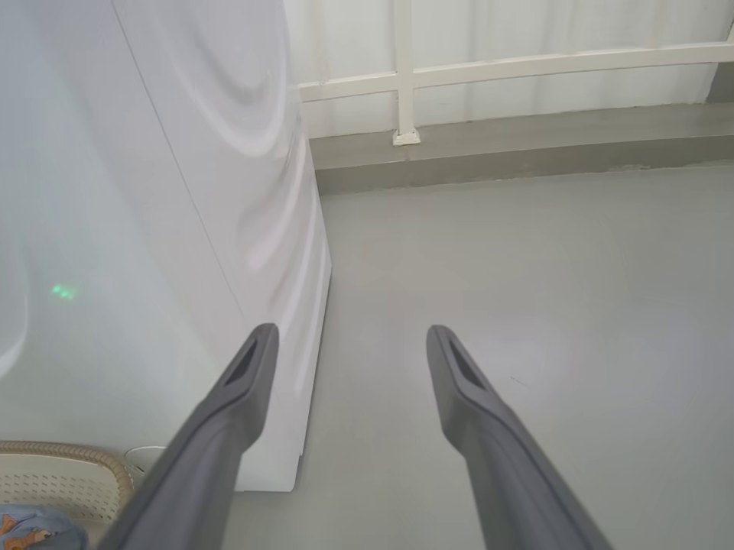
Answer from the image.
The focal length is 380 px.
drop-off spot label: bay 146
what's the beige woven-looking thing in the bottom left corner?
It looks like a basket with some blue fabric in it.

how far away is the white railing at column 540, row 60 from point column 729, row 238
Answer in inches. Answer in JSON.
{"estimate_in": 23.0}

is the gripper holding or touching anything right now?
No, nothing

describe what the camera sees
A plain grey floor with a glossy white panelled object on the left, a beige basket holding blue fabric at the lower left, a white railing on a low ledge at the back, and two grey gripper fingers in front.

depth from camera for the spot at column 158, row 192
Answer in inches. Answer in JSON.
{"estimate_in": 7.9}

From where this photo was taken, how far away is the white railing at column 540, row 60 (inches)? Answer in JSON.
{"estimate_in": 38.6}

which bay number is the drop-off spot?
The drop-off spot is bay 146.

